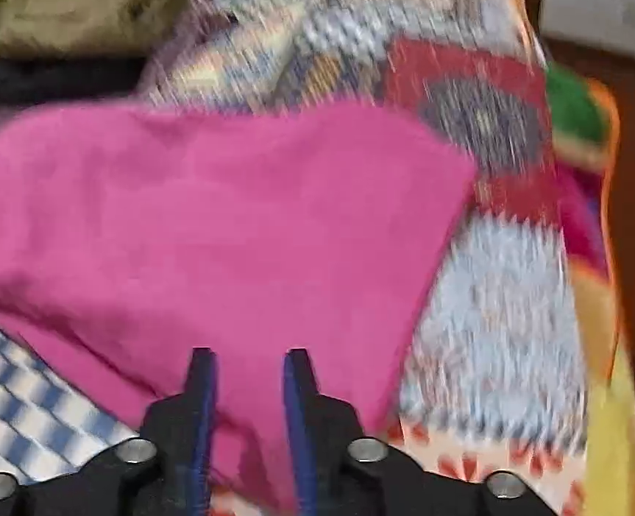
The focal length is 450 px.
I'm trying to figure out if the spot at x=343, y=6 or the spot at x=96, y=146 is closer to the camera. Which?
The spot at x=96, y=146
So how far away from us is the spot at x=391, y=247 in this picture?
256 mm
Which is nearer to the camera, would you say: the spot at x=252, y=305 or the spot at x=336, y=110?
The spot at x=252, y=305
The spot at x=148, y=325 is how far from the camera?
185 mm
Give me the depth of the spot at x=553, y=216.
319 mm
